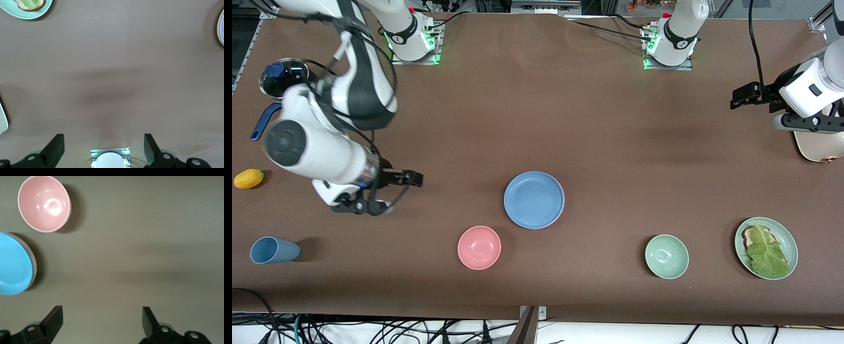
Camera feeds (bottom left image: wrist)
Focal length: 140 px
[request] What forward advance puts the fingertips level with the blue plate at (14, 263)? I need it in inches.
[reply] It's 10.5 inches.
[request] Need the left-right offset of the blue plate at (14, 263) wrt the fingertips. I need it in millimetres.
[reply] Looks like 298 millimetres to the left.
